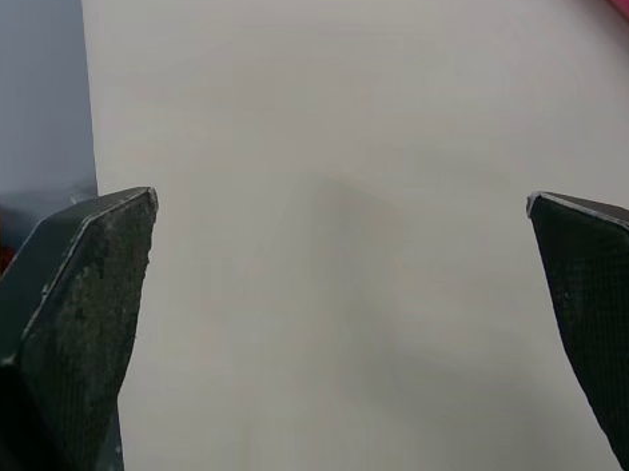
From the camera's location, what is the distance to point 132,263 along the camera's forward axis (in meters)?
0.086

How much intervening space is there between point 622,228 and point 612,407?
0.081 ft

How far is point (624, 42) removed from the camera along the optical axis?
166mm

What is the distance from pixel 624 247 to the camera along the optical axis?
70 millimetres

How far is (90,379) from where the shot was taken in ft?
0.221

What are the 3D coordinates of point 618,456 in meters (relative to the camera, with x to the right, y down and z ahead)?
(0.041, 0.030, 0.069)

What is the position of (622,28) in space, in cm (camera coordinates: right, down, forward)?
(10.1, -6.8, 16.8)

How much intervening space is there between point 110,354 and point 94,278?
0.040ft

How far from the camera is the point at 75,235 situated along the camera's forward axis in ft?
0.221

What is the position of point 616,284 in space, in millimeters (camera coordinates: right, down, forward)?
(42, 7, 71)

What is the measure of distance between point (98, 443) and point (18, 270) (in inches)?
1.02

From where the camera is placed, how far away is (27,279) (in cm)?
6.1

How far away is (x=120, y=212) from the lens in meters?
0.081

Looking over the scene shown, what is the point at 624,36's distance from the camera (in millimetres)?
167

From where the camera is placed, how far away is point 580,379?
79mm
